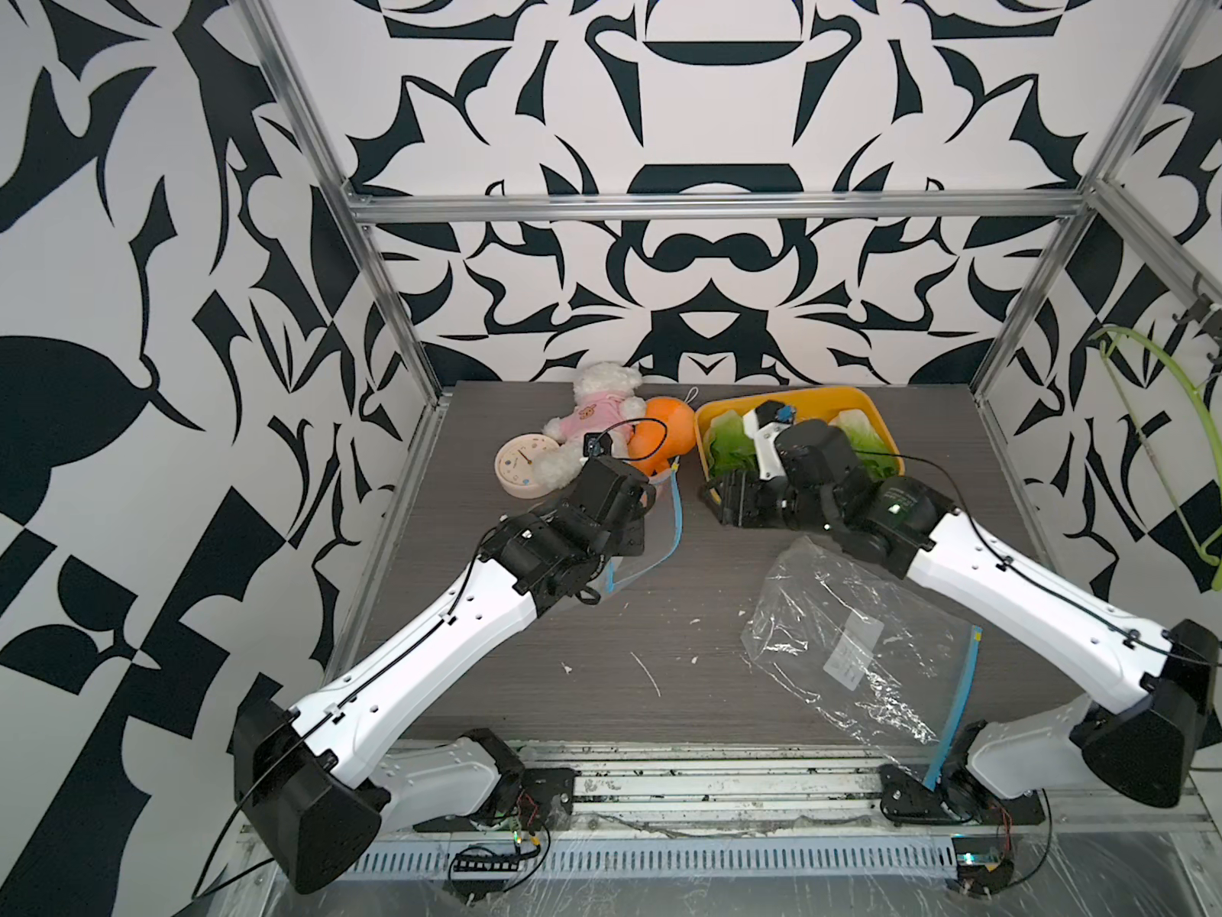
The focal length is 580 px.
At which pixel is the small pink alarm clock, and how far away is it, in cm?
(515, 474), 105.1 cm
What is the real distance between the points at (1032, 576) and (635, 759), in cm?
58.2
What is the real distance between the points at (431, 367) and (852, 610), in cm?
95.6
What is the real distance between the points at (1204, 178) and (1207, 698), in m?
0.693
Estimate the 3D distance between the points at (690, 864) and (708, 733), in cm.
14.9
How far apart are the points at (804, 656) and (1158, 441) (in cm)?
59.3
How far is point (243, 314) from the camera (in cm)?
74.3
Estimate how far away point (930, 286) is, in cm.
110.3
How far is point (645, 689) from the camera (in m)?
0.847
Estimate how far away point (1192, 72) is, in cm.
79.5
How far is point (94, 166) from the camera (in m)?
0.551
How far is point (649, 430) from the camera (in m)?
1.079
